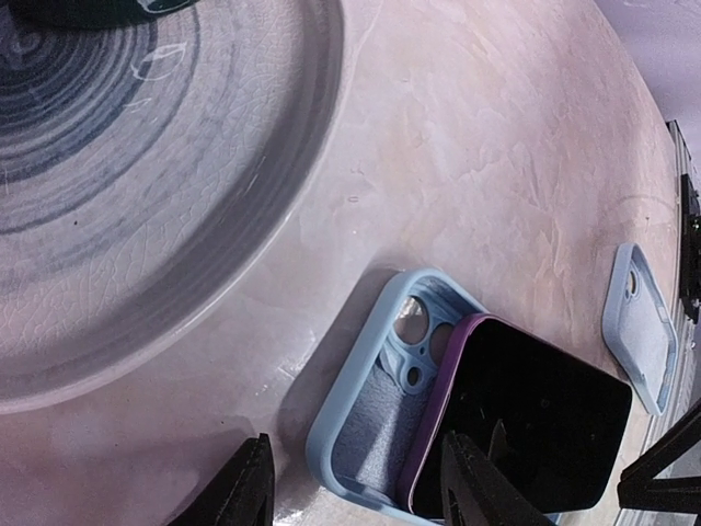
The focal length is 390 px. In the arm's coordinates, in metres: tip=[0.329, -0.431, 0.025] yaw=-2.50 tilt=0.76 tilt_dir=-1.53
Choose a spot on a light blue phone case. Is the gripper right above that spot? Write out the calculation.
Light blue phone case: at (378, 400)
Where the gripper would land: (339, 445)
Error right in the picture ≈ 0.014 m
Error up in the picture ≈ 0.012 m
Picture right, in the arm's axes = (cos(yaw), sin(yaw)) = (cos(-2.50), sin(-2.50)) = (-0.801, -0.598)
Picture up, in the arm's axes = (-sin(yaw), cos(yaw)) = (0.598, -0.801)
Move = error right × picture right + error up × picture up = 0.014 × (-0.801, -0.598) + 0.012 × (0.598, -0.801) = (-0.004, -0.018) m
Goal = tip + move = (0.329, -0.431) + (-0.004, -0.018) = (0.325, -0.449) m
Distance to move = √((-0.004)² + (-0.018)²) = 0.018 m
Lined up (within 0.02 m)? 0.018 < 0.02, so yes
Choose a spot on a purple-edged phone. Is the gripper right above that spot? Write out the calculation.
Purple-edged phone: at (537, 416)
Where the gripper would land: (339, 445)
Error right in the picture ≈ 0.075 m
Error up in the picture ≈ -0.003 m
Picture right, in the arm's axes = (cos(yaw), sin(yaw)) = (cos(-2.50), sin(-2.50)) = (-0.801, -0.598)
Picture up, in the arm's axes = (-sin(yaw), cos(yaw)) = (0.598, -0.801)
Move = error right × picture right + error up × picture up = 0.075 × (-0.801, -0.598) + (-0.003) × (0.598, -0.801) = (-0.062, -0.042) m
Goal = tip + move = (0.329, -0.431) + (-0.062, -0.042) = (0.267, -0.473) m
Distance to move = √((-0.062)² + (-0.042)²) = 0.075 m
Lined up (within 0.02 m)? 0.075 ≥ 0.02, so no
